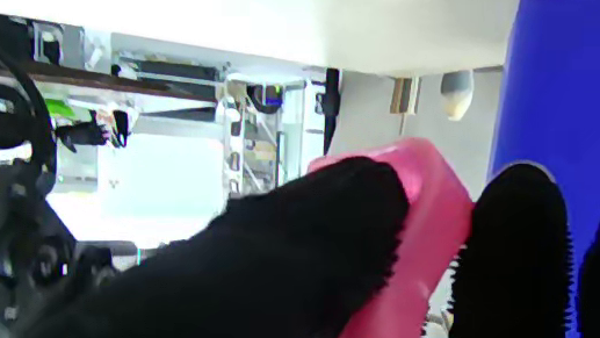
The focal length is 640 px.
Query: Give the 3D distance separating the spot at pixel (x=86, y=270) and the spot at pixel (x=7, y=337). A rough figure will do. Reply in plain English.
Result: ~34 millimetres
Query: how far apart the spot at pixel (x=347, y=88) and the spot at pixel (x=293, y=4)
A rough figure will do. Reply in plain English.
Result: The distance is about 523 millimetres.
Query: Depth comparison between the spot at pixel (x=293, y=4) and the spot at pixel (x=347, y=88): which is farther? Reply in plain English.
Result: The spot at pixel (x=347, y=88).
